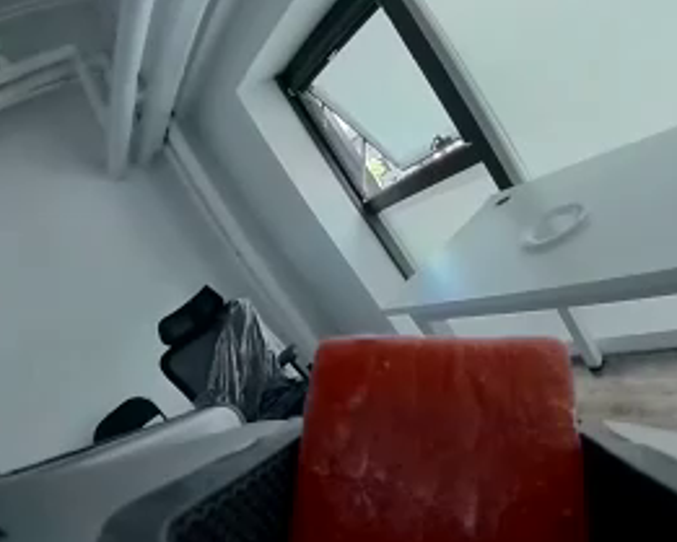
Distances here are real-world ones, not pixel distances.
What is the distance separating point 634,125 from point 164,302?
2718mm

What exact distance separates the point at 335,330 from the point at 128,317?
1346 mm

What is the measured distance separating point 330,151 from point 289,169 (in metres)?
0.267

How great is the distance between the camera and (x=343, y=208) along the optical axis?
208.2cm

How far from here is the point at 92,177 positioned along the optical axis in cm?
244.8

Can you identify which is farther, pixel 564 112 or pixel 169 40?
pixel 169 40

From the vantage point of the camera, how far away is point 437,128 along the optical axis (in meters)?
1.734

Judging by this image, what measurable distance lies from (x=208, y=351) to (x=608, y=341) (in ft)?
5.463

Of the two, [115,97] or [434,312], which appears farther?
[115,97]

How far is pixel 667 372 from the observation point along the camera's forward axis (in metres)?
0.960

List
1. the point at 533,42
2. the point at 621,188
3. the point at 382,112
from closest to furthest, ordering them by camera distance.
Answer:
the point at 621,188, the point at 533,42, the point at 382,112

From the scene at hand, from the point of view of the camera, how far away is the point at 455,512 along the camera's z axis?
0.080m

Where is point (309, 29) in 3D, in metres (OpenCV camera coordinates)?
(-0.176, -1.117, 1.660)

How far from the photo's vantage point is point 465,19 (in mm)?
1191

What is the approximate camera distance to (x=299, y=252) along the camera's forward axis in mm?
2425

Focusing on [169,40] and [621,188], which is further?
[169,40]

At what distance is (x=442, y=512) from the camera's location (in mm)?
81

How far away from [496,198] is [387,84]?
96.0 centimetres

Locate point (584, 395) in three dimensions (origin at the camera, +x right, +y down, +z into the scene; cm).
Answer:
(82.1, 45.6, 115.7)

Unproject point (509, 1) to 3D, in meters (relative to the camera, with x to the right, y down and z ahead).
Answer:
(0.538, -0.908, 1.038)

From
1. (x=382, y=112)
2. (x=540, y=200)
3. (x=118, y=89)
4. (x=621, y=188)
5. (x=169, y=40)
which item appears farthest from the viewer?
(x=382, y=112)

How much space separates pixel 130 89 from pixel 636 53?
6.589 feet

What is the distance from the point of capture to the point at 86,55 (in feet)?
7.067
